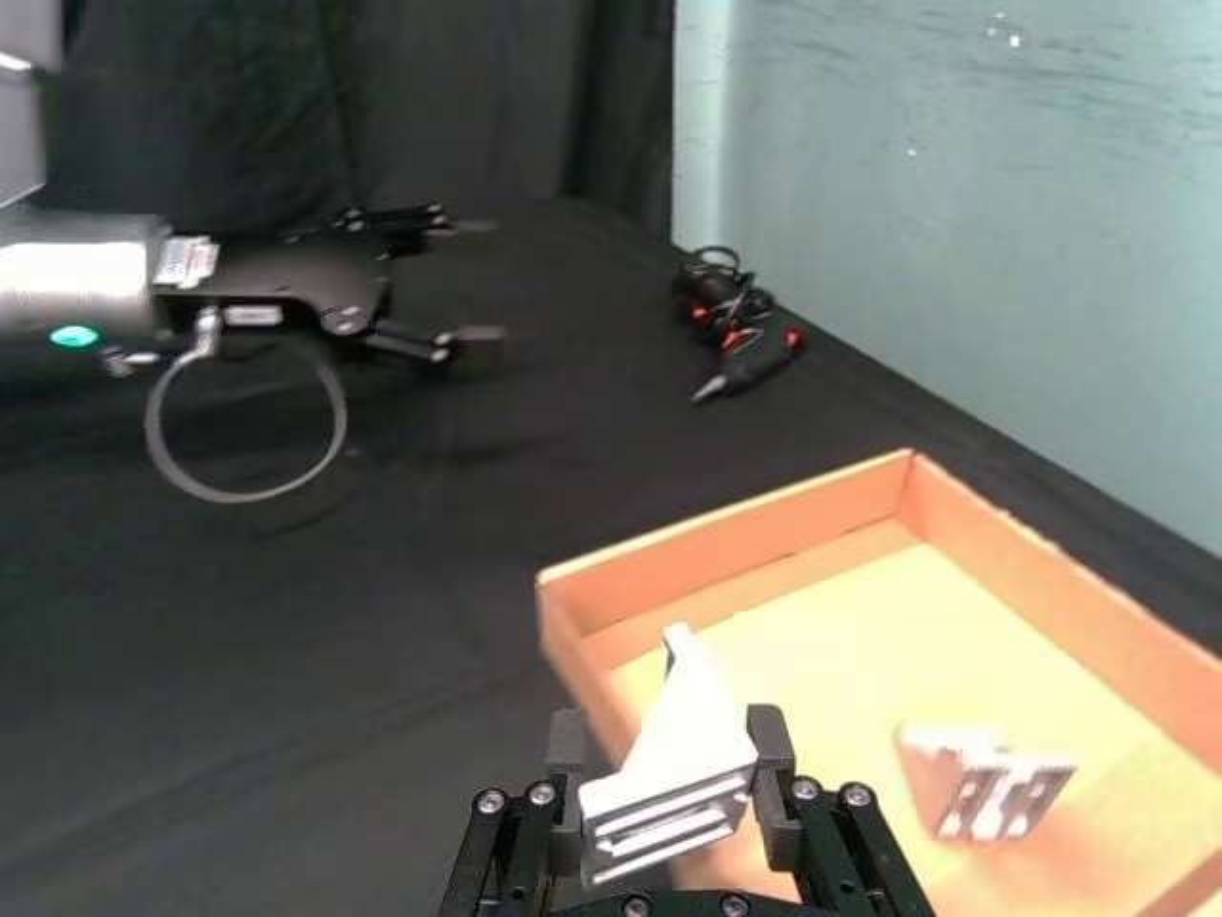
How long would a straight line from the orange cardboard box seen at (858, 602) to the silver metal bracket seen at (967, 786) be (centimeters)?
11.3 cm.
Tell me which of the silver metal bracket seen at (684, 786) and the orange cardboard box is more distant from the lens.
The orange cardboard box.
